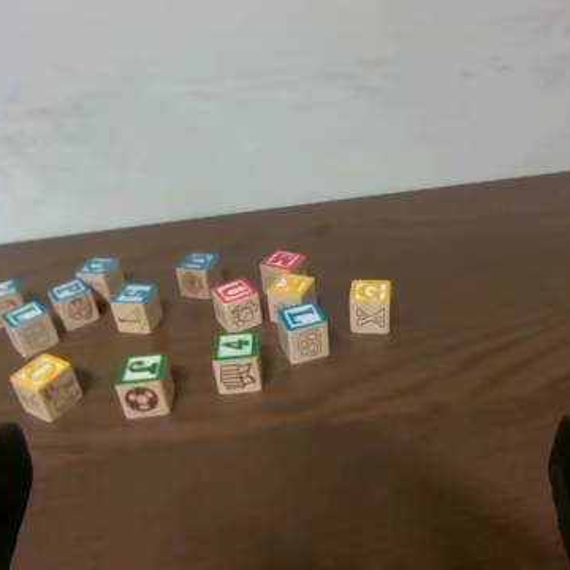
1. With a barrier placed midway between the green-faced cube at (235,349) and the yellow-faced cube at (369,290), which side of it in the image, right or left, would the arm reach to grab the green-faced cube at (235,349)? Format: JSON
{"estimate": "left"}
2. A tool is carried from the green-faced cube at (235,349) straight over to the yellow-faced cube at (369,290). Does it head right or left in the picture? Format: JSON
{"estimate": "right"}
